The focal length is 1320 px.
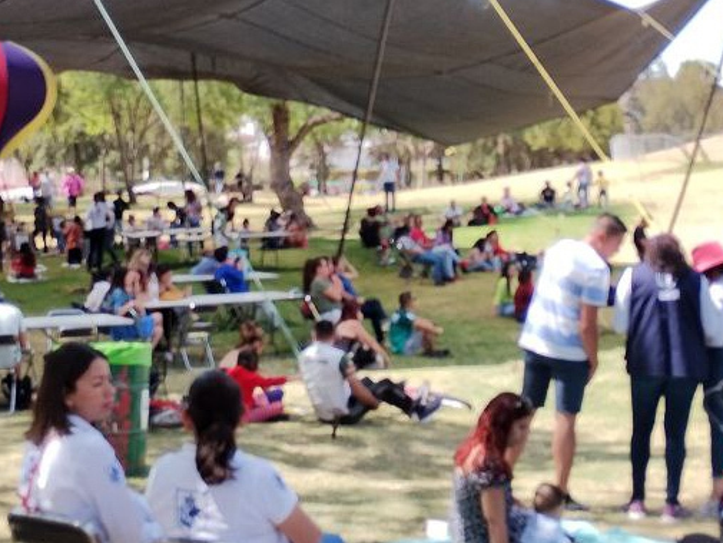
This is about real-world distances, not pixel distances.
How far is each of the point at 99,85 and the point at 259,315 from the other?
730 inches

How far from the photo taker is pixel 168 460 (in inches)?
141

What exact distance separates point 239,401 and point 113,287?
8291mm

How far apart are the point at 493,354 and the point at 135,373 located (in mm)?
5330

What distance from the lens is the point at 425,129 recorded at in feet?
50.2

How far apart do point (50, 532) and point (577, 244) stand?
10.6 ft

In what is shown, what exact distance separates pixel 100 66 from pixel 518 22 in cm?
711

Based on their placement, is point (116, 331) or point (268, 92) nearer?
point (116, 331)

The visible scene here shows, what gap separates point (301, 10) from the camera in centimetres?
955

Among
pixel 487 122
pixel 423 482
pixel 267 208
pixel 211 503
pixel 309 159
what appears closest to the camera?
pixel 211 503

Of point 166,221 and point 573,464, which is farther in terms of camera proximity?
point 166,221

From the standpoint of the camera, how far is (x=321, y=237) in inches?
1017

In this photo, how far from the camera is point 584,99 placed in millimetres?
13160

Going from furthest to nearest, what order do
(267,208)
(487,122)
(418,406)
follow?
(267,208) > (487,122) > (418,406)

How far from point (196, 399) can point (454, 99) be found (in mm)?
10417

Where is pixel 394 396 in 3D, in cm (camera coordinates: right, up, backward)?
(22, -81, -868)

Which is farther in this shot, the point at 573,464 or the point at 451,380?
the point at 451,380

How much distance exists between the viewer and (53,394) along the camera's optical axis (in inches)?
149

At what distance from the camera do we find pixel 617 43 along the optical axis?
10.7 m

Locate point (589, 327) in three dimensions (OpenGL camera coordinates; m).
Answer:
(1.02, -0.25, -5.94)

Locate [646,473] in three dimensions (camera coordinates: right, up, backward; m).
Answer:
(1.46, -1.03, -6.81)

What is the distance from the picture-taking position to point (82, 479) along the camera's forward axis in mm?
3730

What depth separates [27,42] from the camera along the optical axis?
40.7 ft
